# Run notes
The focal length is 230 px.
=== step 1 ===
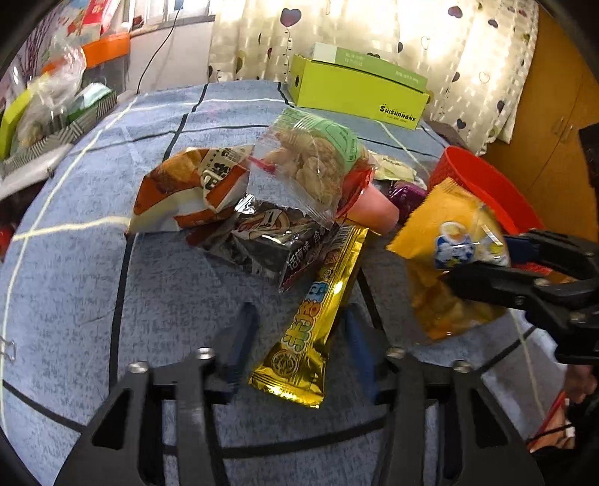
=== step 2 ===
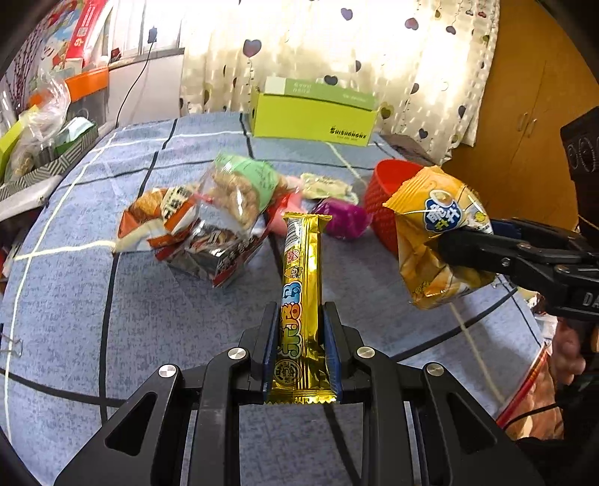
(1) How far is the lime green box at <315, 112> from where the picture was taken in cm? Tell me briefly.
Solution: Around 41.0 centimeters.
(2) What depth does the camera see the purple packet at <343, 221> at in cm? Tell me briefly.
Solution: About 23.0 centimeters from the camera.
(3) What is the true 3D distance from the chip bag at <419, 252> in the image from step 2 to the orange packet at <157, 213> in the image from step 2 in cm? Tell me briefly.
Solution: Approximately 19.3 centimeters.
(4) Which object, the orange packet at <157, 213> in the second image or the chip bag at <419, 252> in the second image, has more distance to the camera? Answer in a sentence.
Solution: It would be the orange packet.
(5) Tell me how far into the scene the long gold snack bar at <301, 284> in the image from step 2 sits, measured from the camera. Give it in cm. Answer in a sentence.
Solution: It's roughly 12.1 centimeters from the lens.
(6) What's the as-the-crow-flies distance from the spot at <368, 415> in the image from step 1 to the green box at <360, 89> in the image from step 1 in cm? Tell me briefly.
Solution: Just about 46.1 centimeters.
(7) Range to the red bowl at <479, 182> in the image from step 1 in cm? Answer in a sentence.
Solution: I'd say 28.3 centimeters.
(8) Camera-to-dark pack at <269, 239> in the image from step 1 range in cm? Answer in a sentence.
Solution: The depth is 12.7 centimeters.
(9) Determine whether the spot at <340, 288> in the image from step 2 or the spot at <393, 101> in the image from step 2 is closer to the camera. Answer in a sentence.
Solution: The spot at <340, 288> in the image from step 2 is the nearer one.
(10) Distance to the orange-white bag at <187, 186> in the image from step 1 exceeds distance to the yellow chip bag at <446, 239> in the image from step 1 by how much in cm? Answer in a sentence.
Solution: That's about 4.1 centimeters.
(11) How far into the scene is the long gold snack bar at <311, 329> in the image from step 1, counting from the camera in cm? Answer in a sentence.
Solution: Its depth is about 10.8 centimeters.
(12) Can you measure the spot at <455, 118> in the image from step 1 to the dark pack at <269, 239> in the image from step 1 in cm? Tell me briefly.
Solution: Straight line: 104.7 centimeters.
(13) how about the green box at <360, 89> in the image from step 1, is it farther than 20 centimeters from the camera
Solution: yes
